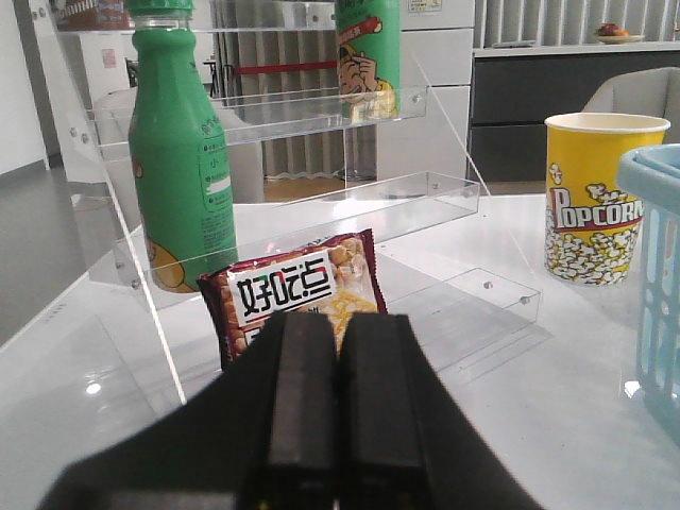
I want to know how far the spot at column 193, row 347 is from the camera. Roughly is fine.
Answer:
Somewhere near 502mm.
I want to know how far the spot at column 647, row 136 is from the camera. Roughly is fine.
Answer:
Somewhere near 513mm.
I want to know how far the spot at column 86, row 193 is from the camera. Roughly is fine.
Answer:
Somewhere near 467mm.
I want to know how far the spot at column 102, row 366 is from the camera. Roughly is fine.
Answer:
Somewhere near 479mm.
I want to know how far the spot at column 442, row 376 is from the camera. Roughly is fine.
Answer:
Somewhere near 442mm.
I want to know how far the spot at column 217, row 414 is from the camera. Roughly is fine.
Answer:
Somewhere near 74mm.
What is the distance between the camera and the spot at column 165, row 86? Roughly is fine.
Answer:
I'd estimate 343mm.
